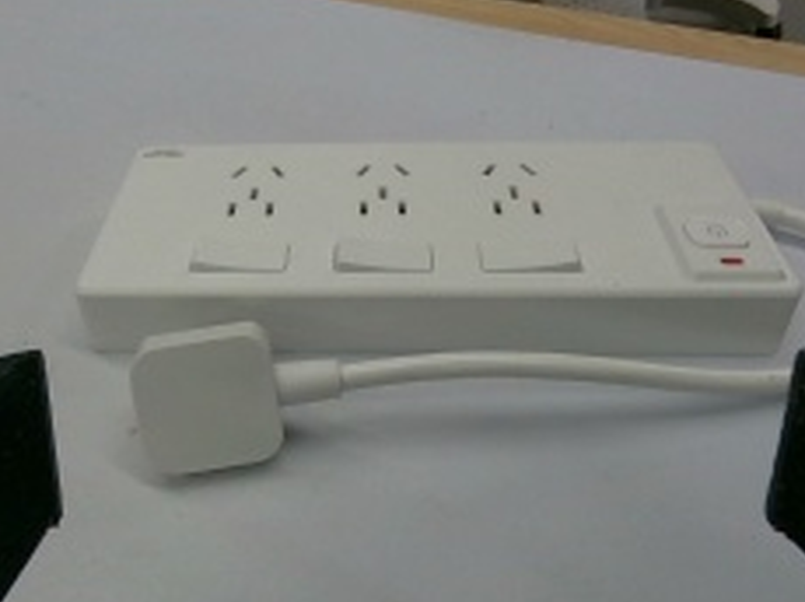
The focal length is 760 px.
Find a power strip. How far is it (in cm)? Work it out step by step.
Pixel: (383, 246)
Edges: (96, 248), (775, 248)
Span in the image = 775 - 96 = 679 px
Physical span ≈ 20.7 cm
Distance from the camera = focal length * physical span / span in the image = 760 * 20.7 / 679 = 23.2 cm
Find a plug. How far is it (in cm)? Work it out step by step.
Pixel: (204, 400)
Edges: (194, 329), (218, 467)
Span in the image = sqrt((218 - 194)^2 + (467 - 329)^2) = 140 px
Physical span ≈ 3.7 cm
Distance from the camera = focal length * physical span / span in the image = 760 * 3.7 / 140 = 20.1 cm
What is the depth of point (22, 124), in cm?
35.3
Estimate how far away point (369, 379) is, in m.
0.199
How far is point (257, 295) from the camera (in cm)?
22.3
